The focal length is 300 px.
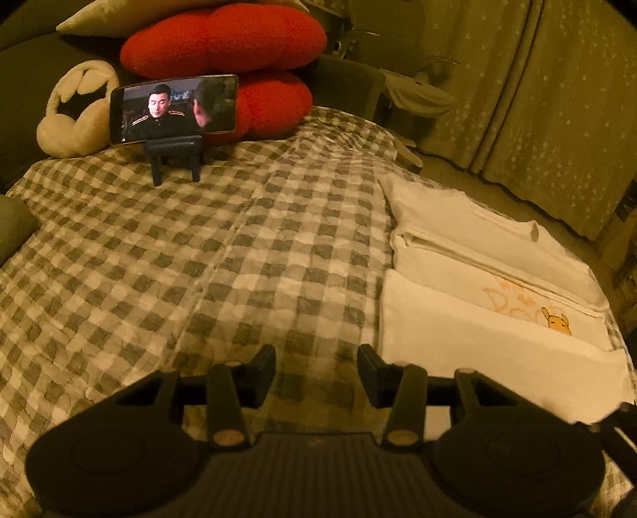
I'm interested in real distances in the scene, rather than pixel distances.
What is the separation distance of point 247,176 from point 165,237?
0.426ft

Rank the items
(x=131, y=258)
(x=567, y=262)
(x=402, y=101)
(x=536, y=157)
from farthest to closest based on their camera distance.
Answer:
(x=536, y=157), (x=402, y=101), (x=567, y=262), (x=131, y=258)

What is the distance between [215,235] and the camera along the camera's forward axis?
0.268 meters

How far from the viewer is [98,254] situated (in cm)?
23.2

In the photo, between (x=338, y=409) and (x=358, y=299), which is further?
(x=358, y=299)

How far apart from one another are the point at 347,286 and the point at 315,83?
0.529m

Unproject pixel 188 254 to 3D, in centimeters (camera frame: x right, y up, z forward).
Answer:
(-11.3, 2.4, 24.8)

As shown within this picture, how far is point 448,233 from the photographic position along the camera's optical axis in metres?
0.295

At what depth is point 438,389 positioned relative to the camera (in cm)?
8.3

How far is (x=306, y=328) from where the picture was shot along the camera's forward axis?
0.655ft

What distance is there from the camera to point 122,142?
27.4 centimetres

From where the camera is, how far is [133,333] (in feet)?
0.615

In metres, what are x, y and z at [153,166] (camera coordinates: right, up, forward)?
(-0.194, 0.138, 0.301)

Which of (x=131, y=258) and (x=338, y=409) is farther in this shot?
(x=131, y=258)

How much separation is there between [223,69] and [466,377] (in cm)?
46.6

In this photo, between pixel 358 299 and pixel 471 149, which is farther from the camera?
pixel 471 149

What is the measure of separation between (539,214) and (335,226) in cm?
202.0

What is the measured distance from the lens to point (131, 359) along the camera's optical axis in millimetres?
174

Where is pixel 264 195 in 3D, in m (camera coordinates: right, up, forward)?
(-0.054, 0.092, 0.305)

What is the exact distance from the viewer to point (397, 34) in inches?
44.23

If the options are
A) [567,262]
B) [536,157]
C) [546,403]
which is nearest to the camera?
[546,403]

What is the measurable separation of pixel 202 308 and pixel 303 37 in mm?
435

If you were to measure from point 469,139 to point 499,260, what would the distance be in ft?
5.469
